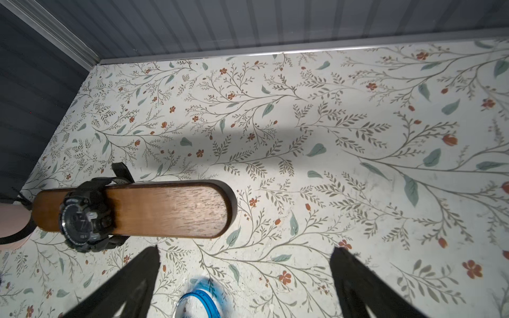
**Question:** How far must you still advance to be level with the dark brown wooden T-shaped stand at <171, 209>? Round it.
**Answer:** 6 cm.

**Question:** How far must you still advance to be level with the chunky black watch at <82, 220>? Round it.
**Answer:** 6 cm.

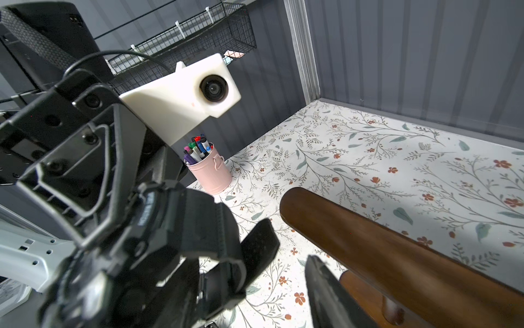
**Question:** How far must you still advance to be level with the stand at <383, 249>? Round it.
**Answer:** 4 cm.

